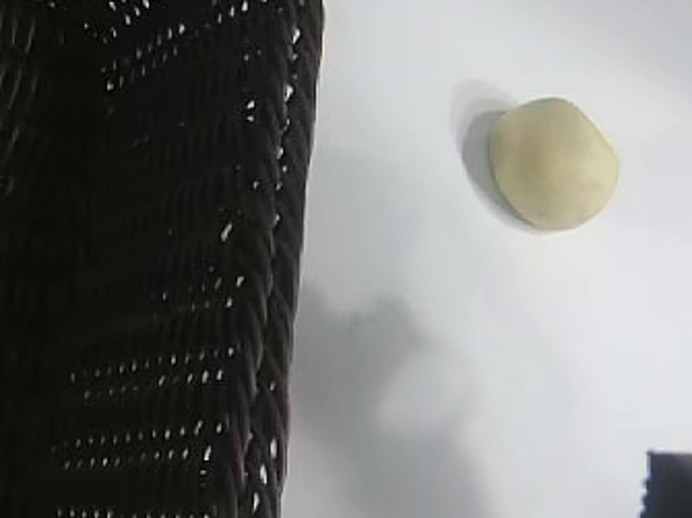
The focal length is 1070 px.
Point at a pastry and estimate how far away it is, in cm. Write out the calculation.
Location: (552, 164)
Opposite edges: (502, 116), (597, 211)
Span in pixels = sqrt((597 - 502)^2 + (211 - 116)^2) = 134 px
True span ≈ 7.8 cm
Depth = focal length * true span / span in pixels = 1070 * 7.8 / 134 = 62.3 cm
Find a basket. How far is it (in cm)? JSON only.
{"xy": [244, 434], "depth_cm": 29.8}
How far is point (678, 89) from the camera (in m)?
0.747
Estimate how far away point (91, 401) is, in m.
0.364
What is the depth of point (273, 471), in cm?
29.8
